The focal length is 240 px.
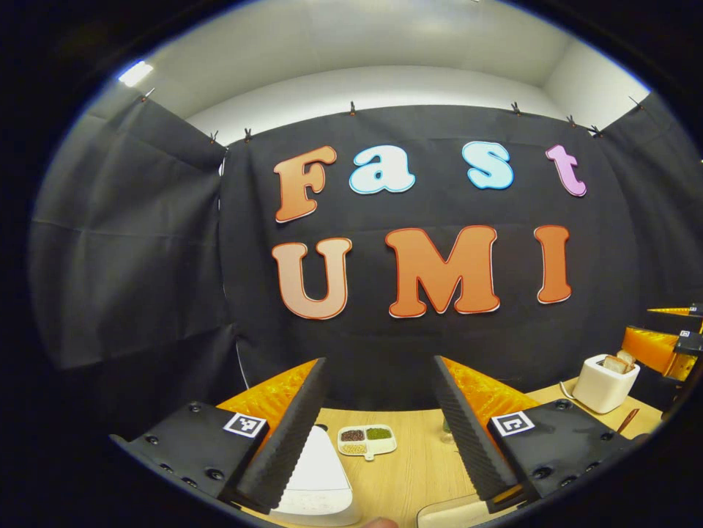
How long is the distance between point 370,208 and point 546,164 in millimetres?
793

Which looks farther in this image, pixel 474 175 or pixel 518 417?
pixel 474 175

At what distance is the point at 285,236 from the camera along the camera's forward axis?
0.910 meters

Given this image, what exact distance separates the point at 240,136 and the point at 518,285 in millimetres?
1709

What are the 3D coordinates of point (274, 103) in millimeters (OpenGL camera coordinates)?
(-509, 1119, -1064)

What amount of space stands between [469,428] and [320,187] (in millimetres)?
944

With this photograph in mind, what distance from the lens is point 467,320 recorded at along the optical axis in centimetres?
65.7

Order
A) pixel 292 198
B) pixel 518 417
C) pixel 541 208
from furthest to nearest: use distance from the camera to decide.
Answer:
pixel 292 198, pixel 541 208, pixel 518 417

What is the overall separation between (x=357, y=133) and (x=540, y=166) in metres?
0.793

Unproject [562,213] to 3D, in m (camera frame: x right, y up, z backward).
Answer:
(0.806, 0.233, -0.607)

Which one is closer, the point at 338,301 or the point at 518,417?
the point at 518,417

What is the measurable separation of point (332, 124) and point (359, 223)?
59.6 centimetres

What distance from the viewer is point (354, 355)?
75.4cm

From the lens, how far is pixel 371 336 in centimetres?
74.6

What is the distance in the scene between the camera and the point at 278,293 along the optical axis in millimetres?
946

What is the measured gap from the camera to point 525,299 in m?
0.616

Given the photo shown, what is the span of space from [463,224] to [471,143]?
0.403m

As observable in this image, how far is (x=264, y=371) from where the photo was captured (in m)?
0.945

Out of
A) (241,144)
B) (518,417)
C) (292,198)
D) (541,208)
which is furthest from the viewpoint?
(241,144)

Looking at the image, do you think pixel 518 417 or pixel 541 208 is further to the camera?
pixel 541 208

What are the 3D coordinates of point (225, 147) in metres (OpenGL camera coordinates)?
(-0.780, 0.786, -1.102)

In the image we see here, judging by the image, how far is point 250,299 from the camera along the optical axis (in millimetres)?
982

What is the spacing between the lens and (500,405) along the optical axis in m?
0.072
